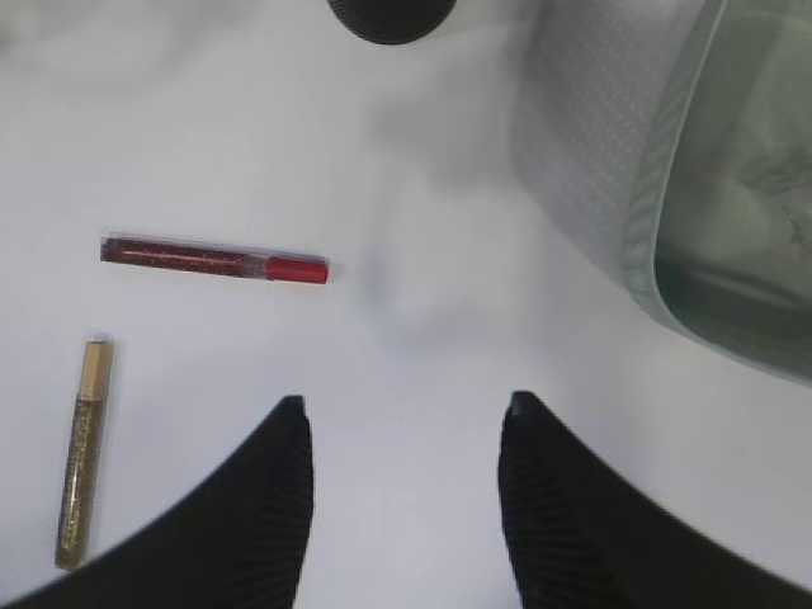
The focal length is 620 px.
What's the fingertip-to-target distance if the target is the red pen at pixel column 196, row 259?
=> about 10.3 in
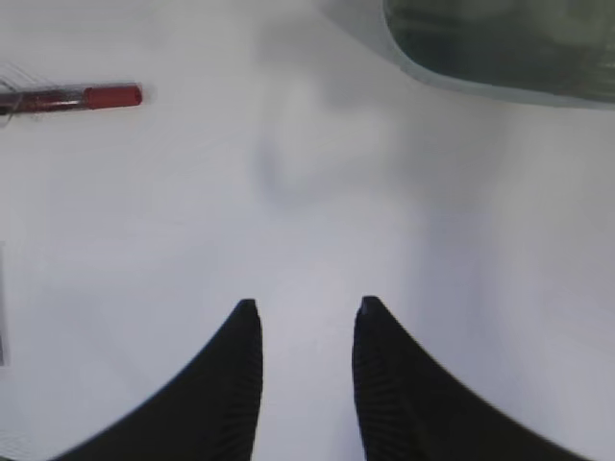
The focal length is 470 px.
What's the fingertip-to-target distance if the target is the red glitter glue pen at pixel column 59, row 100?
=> about 10.3 in
